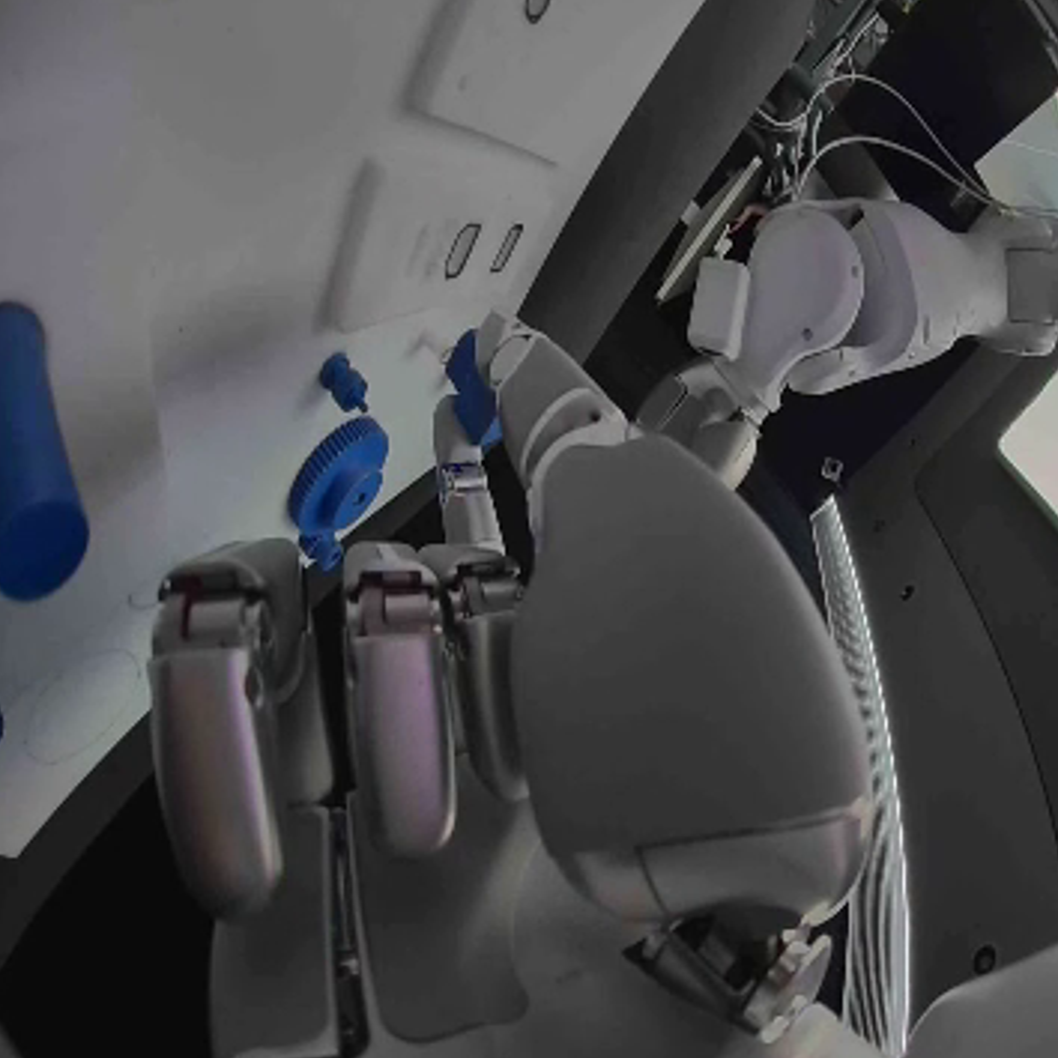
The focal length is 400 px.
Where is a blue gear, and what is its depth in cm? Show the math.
Pixel: (339, 476)
Edge pixels: (297, 522), (384, 435)
Apparent span = sqrt((384 - 297)**2 + (522 - 435)**2) = 123 px
True span ~ 5.8 cm
Distance from the camera = focal length * true span / apparent span = 400 * 5.8 / 123 = 18.9 cm
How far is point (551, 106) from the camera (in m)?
0.13
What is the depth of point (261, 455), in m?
0.14
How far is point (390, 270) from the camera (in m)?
0.13
